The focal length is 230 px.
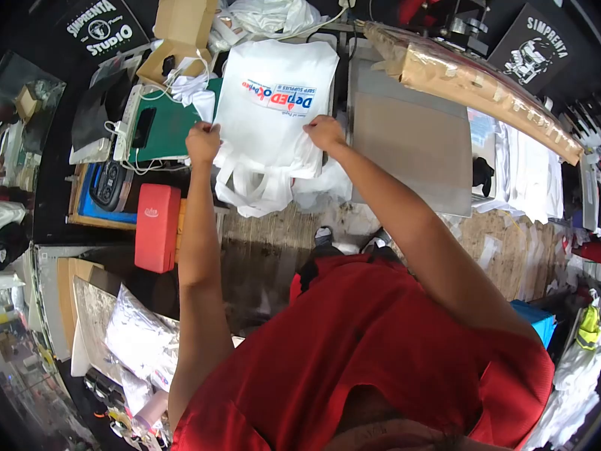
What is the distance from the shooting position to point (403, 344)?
19.1cm

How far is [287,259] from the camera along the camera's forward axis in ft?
4.767

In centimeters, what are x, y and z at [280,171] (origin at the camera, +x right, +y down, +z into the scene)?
(-5.4, -14.5, 60.8)

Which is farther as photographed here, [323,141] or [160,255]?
[160,255]

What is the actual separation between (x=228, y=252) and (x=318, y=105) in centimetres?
115.0

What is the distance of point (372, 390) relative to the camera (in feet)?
0.486

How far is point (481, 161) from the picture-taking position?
634mm

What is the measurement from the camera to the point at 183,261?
0.369 meters

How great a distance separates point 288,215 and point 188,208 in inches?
41.40

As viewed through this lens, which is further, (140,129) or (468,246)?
(468,246)

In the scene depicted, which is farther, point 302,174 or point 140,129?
point 140,129

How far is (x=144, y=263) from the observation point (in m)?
0.886

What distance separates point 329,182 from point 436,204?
92.3 centimetres

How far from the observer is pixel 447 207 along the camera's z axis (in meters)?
0.562

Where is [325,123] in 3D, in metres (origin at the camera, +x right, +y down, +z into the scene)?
(0.054, -0.220, 0.467)

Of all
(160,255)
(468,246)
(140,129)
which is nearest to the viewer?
(140,129)

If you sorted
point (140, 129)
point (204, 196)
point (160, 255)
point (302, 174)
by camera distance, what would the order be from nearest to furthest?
point (204, 196) < point (302, 174) < point (140, 129) < point (160, 255)

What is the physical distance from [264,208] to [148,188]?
69.1 centimetres

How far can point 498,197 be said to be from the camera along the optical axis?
26.18 inches

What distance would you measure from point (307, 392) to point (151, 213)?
1022 millimetres

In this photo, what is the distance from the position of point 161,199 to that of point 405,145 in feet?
3.234

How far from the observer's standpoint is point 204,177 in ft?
1.393

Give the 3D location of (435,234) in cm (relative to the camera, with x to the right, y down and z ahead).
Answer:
(18.3, 1.3, 27.7)
